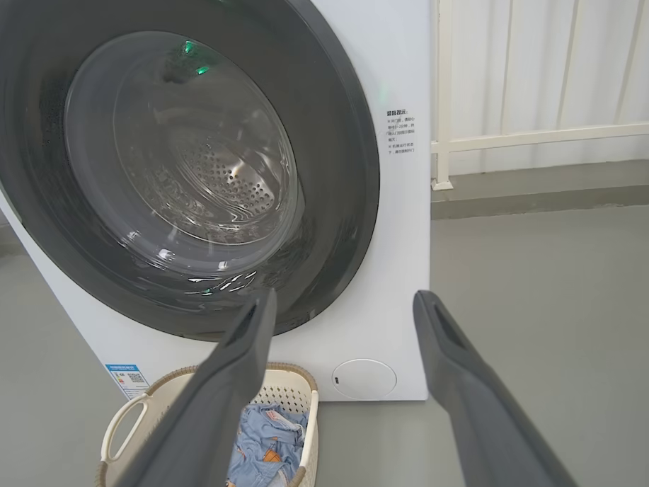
i need the depth for the door seen at (340, 165)
Use a full sentence.
The range from the camera to the door seen at (340, 165) is 34.9 cm.

the spot at (601, 42) vs the spot at (226, 225), which is further away
Use a full sentence.
As for the spot at (601, 42) and the spot at (226, 225), the farther away is the spot at (601, 42).

Quick one: depth of the spot at (480, 110)? Use a full sentence.
In this image, the depth of the spot at (480, 110) is roughly 112.2 cm.

Does the gap between the lens and the spot at (30, 132) exceed 80 cm? (Y/N)
N

Need to know if the spot at (204, 76) is further from the camera than the spot at (167, 305). (Y/N)
N

